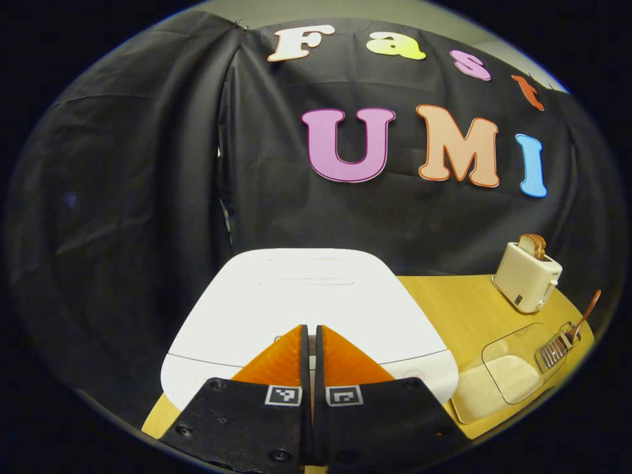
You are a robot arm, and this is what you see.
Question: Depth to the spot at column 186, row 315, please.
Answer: 54.2 cm

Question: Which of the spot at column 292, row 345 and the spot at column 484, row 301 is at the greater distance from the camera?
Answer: the spot at column 484, row 301

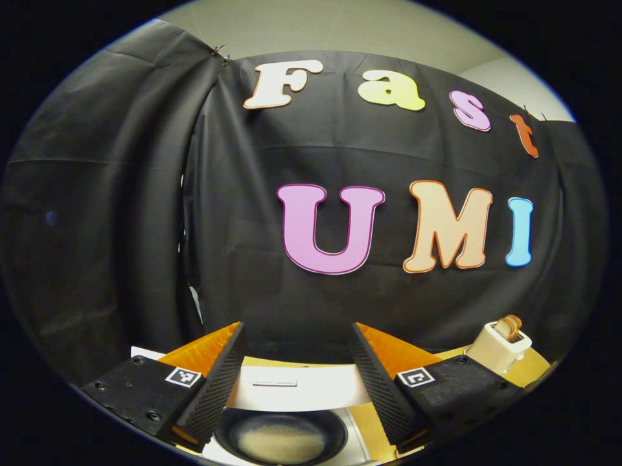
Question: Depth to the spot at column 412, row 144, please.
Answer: 48.6 cm

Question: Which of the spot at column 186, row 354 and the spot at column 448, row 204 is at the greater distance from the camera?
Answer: the spot at column 448, row 204

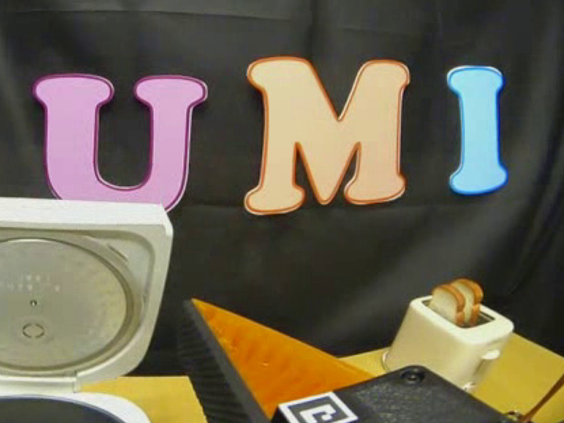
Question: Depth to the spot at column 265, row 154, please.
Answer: 71.5 cm

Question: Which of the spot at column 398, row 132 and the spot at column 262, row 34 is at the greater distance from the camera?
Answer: the spot at column 398, row 132

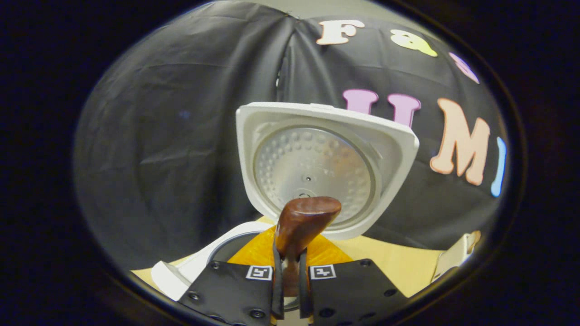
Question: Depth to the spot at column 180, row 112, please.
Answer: 46.7 cm

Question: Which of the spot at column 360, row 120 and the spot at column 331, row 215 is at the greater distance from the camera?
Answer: the spot at column 360, row 120

